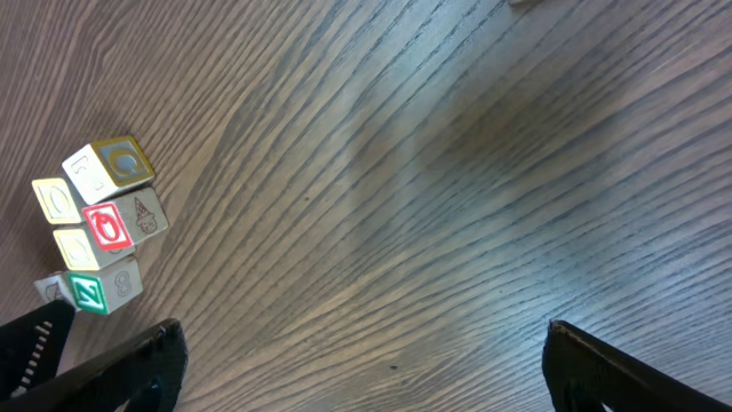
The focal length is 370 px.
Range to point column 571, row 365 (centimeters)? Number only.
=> 8.3
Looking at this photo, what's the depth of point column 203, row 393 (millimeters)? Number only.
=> 305
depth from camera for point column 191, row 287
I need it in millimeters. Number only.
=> 266
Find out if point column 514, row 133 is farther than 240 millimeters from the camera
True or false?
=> False.
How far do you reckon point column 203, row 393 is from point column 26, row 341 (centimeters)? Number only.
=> 12.9
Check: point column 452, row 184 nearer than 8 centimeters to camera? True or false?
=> False.
